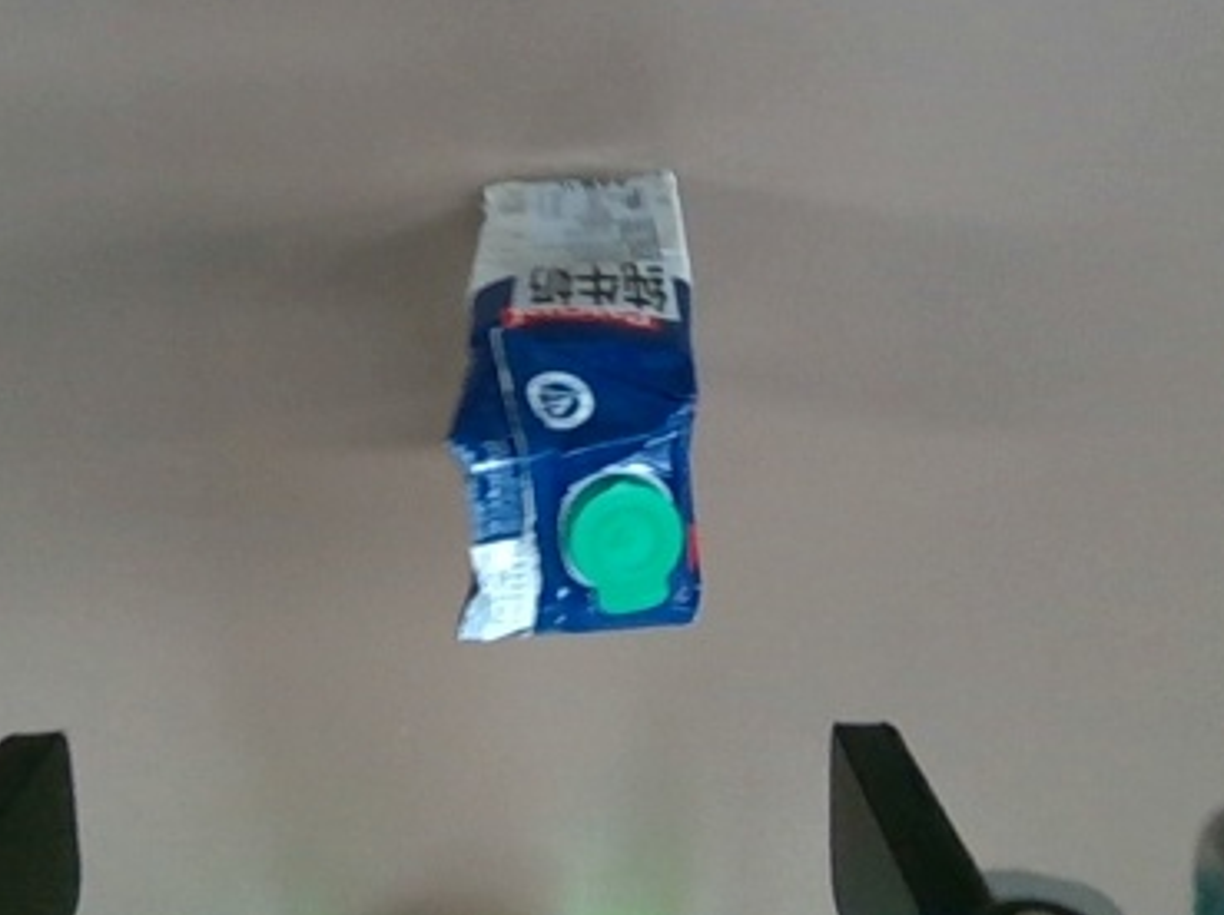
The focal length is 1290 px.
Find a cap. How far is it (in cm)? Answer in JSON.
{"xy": [621, 535], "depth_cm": 33.7}
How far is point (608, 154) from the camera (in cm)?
50.4
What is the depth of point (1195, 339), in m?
0.52
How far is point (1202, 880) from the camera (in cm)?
12.5
